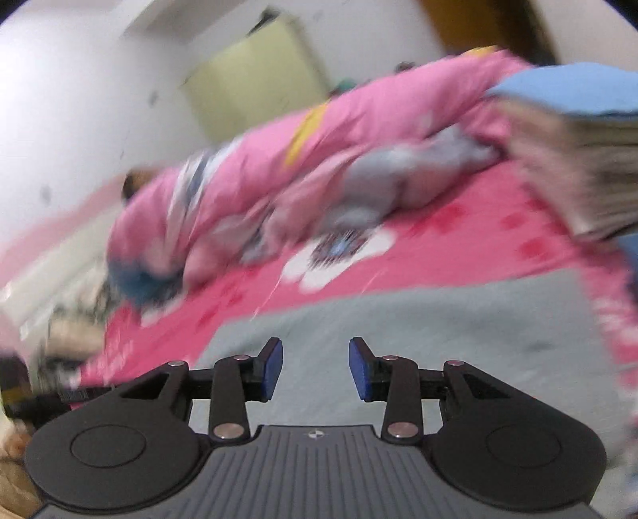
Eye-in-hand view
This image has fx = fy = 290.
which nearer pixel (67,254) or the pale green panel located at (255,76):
Pixel (67,254)
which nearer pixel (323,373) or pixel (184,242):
Pixel (323,373)
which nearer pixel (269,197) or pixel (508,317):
Pixel (508,317)
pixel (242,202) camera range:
68.8 cm
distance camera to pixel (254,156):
66.1 cm
